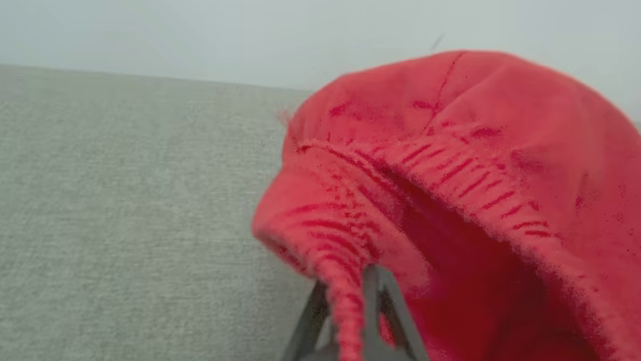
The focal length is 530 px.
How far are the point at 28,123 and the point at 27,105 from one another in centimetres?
2.3

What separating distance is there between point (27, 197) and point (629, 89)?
656 millimetres

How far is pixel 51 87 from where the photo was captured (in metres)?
0.329

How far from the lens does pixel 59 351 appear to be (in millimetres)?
164

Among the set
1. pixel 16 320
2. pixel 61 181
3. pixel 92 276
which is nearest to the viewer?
pixel 16 320

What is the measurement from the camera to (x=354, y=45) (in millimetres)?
568

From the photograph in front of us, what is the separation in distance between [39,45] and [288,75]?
0.786ft

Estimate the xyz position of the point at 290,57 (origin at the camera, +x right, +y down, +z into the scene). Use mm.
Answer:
(-30, -125, 566)

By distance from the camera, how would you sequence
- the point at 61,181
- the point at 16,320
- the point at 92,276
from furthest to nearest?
the point at 61,181, the point at 92,276, the point at 16,320

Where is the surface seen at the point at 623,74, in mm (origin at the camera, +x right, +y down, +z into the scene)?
(360, -126, 623)

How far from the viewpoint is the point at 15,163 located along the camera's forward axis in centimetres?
24.8

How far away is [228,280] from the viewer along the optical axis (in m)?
0.200

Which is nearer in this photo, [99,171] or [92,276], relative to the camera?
[92,276]

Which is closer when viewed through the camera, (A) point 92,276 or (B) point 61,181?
(A) point 92,276

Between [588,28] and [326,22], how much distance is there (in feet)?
0.960

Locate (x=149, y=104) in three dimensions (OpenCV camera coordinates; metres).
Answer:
(-0.101, -0.044, 0.323)

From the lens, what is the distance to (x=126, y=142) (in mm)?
279

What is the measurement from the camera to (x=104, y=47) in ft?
1.759

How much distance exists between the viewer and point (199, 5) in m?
0.531

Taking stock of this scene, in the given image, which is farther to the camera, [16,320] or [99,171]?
[99,171]

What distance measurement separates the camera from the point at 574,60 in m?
0.606

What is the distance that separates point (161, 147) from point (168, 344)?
0.431ft

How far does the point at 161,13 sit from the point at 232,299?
411mm
